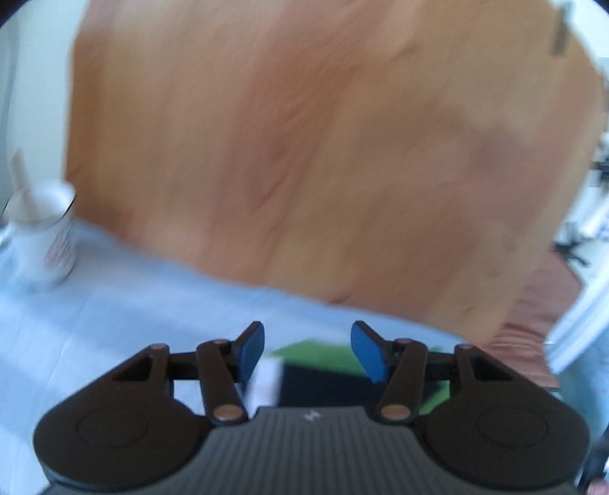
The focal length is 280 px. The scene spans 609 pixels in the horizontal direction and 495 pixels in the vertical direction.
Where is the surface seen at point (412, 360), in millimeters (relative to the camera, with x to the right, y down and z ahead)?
(34, 31, 85)

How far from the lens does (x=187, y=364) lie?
8.8 centimetres

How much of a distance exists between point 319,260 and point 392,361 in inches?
11.12

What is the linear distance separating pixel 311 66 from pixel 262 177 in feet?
0.440

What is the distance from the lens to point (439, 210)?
0.336m

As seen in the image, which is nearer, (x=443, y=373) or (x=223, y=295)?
(x=443, y=373)

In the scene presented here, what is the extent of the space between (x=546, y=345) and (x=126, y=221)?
99.3 cm

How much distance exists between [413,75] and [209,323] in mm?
343

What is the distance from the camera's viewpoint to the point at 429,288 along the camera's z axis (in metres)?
0.414

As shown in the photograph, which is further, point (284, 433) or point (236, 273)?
point (236, 273)

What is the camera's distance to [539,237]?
0.365 m

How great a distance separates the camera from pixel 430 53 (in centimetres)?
21.0

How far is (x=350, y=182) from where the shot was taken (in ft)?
1.027

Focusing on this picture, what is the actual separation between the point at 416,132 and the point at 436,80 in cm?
6.5

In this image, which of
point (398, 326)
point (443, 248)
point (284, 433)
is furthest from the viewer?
point (398, 326)

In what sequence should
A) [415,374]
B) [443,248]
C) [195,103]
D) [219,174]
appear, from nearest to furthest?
[415,374], [195,103], [219,174], [443,248]

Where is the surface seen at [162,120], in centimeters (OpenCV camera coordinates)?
(-16.0, -15.6, 25.2)

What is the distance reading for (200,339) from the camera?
0.909 ft

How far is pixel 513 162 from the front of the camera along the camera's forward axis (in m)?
0.289

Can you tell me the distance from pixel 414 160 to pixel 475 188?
0.101 m

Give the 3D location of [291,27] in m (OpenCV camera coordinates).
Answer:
(-0.017, -0.219, 0.196)

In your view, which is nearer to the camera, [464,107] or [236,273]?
[464,107]

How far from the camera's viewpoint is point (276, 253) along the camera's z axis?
363 mm
